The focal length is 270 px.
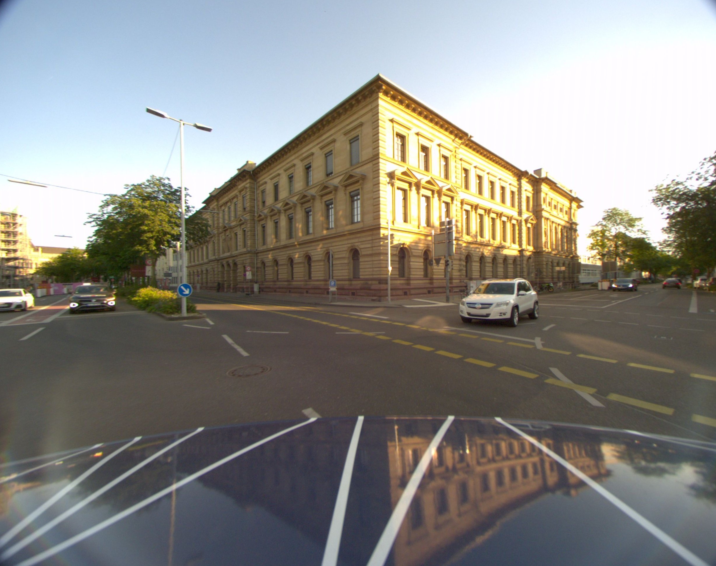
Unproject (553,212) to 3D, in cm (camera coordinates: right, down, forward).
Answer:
(3062, -1107, 4144)

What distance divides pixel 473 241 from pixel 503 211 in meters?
8.57

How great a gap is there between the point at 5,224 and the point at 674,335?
347ft

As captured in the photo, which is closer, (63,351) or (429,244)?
(63,351)

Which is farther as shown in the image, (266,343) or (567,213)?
(567,213)

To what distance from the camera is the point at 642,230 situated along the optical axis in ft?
152

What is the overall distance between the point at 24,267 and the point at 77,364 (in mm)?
92581

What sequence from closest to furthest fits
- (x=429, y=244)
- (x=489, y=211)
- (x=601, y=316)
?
(x=601, y=316), (x=429, y=244), (x=489, y=211)

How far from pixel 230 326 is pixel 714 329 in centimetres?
1700

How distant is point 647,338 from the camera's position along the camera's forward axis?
7.58 meters

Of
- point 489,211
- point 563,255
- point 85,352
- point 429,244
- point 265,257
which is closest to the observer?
point 85,352

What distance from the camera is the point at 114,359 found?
240 inches

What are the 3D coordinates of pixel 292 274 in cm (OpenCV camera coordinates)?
(-753, -99, 3048)

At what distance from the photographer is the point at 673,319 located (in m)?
10.9

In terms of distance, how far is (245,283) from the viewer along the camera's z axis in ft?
121

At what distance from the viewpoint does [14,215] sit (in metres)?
62.2

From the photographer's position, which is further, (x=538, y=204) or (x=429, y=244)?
(x=538, y=204)

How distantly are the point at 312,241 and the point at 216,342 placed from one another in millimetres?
19589

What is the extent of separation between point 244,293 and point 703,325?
39.1m

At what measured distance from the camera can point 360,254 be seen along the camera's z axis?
801 inches

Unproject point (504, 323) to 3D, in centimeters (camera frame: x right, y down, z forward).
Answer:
(556, 155, 1005)

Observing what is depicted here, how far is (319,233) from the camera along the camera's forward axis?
85.0 ft

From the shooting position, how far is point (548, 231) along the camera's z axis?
1590 inches
